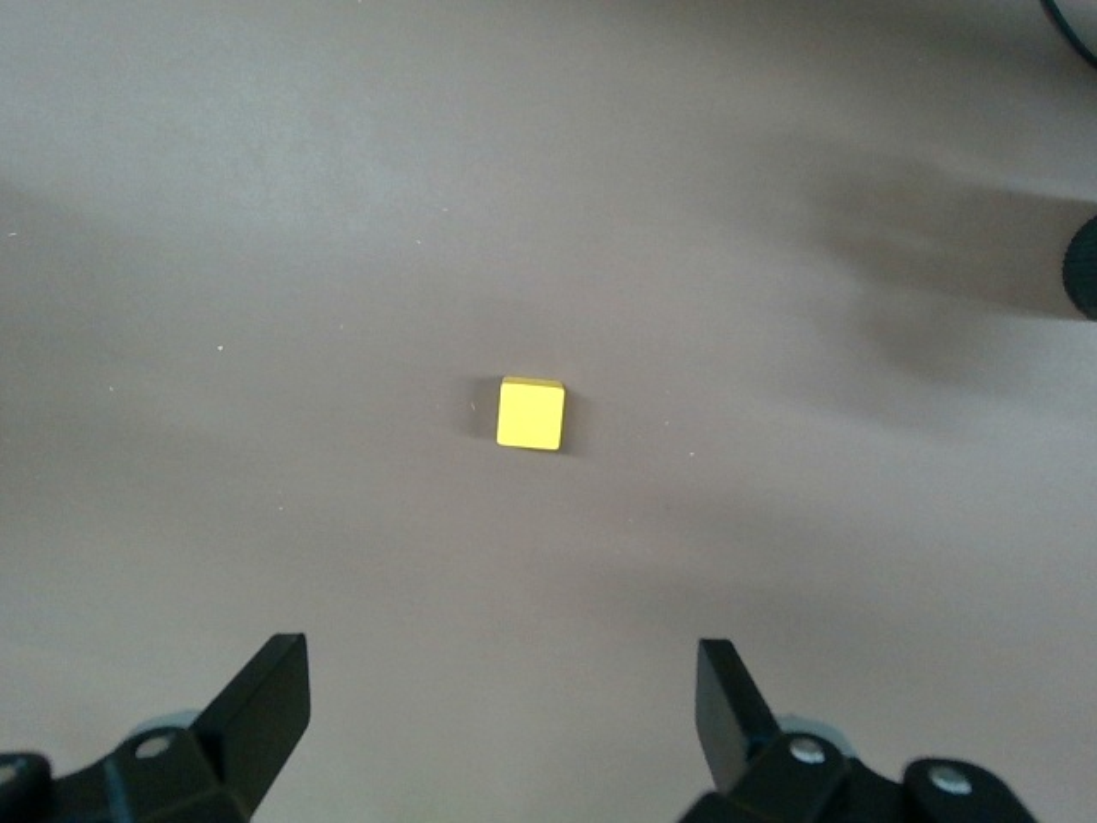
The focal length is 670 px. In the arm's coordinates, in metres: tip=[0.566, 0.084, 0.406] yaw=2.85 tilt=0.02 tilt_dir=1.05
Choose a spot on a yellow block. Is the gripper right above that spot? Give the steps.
Yellow block: pixel (532, 403)
Spot straight below the gripper: (536, 429)
Error right in the image ≈ -0.003 m
Error up in the image ≈ 0.021 m
Image right, in the arm's axes = (cos(yaw), sin(yaw)) = (cos(2.85), sin(2.85)) = (-0.958, 0.287)
Image up, in the arm's axes = (-sin(yaw), cos(yaw)) = (-0.287, -0.958)
Move = error right × image right + error up × image up = -0.003 × (-0.958, 0.287) + 0.021 × (-0.287, -0.958) = (-0.003, -0.021) m
Goal = tip + move = (0.566, 0.084) + (-0.003, -0.021) = (0.563, 0.063) m
Length of the move = √((-0.003)² + (-0.021)²) = 0.021 m
Lined up (within 0.02 m)? 0.021 ≥ 0.02, so no
